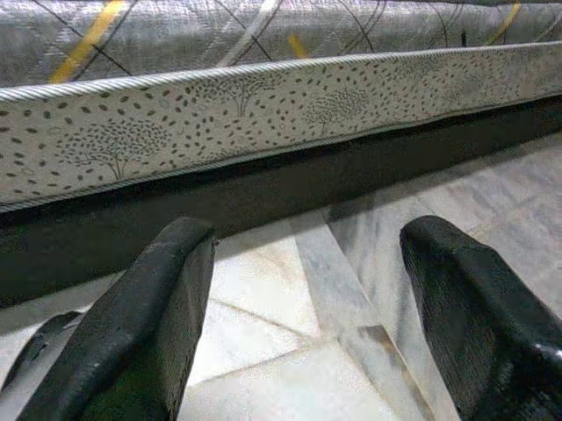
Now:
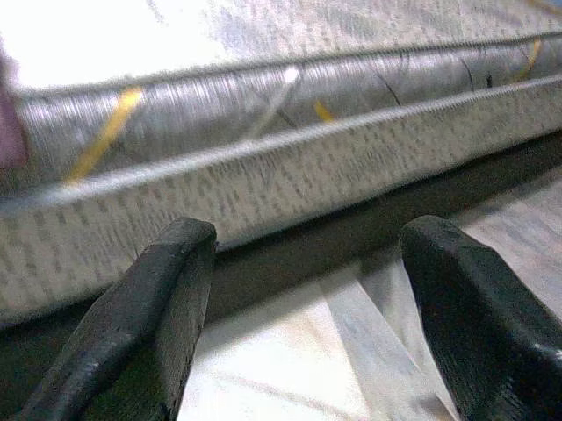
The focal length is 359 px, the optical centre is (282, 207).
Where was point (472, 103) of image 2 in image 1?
[446, 59]
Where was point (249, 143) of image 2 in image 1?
[224, 66]
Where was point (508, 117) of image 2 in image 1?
[483, 79]
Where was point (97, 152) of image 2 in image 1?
[81, 52]
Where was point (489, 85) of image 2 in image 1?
[463, 42]
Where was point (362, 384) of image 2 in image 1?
[317, 310]
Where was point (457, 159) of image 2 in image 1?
[428, 114]
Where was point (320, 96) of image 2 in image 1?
[295, 29]
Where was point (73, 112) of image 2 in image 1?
[58, 8]
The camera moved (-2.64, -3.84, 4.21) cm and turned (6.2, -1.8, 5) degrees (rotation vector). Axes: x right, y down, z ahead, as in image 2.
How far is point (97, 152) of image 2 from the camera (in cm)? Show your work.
Same point in image 1: (81, 52)
Lens distortion: small
Without the rotation = (81, 52) rotated by (-6.2, 1.8, -5) degrees = (92, 115)
Disparity in y = 115 − 152 = -37 px
Pixels from centre = 115 − 207 = -92 px
Depth = (focal length × move down − pixels from centre × move ahead) / disparity = (359 × (-3.84) − (-92) × 4.21) / (-37) = (-1378.56 − (-387.32)) / (-37) = -991.24 / (-37) = 26.8 cm
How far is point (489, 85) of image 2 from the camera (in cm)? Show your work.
Same point in image 1: (463, 42)
Lens distortion: small
Without the rotation = (463, 42) rotated by (-6.2, 1.8, -5) degrees = (456, 70)
Disparity in x = 456 − 489 = -33 px
Pixels from centre = 456 − 282 = 174 px
Depth = (focal length × move right − pixels from centre × move ahead) / disparity = (359 × (-2.64) − 174 × 4.21) / (-33) = (-947.76 − 732.54) / (-33) = -1680.3 / (-33) = 50.9 cm
